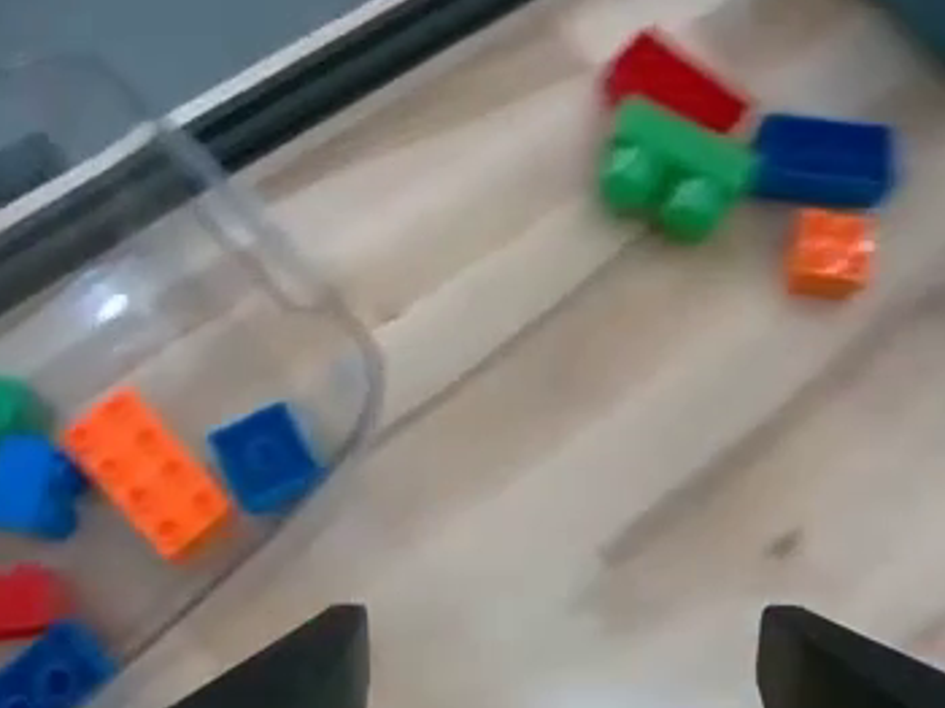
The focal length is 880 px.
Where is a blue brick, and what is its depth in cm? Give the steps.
Position in the image: (824, 158)
Edges: (761, 155), (895, 170)
Apparent size = sqrt((895 - 761)**2 + (170 - 155)**2) = 135 px
Real size ~ 6.4 cm
Depth = focal length * real size / apparent size = 880 * 6.4 / 135 = 41.7 cm
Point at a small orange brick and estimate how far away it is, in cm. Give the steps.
Position in the image: (832, 252)
Edges: (825, 295), (836, 212)
Apparent size = sqrt((836 - 825)**2 + (295 - 212)**2) = 84 px
Real size ~ 3.7 cm
Depth = focal length * real size / apparent size = 880 * 3.7 / 84 = 38.8 cm
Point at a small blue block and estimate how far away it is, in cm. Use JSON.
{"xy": [33, 693], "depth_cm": 30.3}
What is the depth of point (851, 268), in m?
0.389
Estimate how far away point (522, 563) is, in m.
0.359
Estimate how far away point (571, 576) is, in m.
0.360
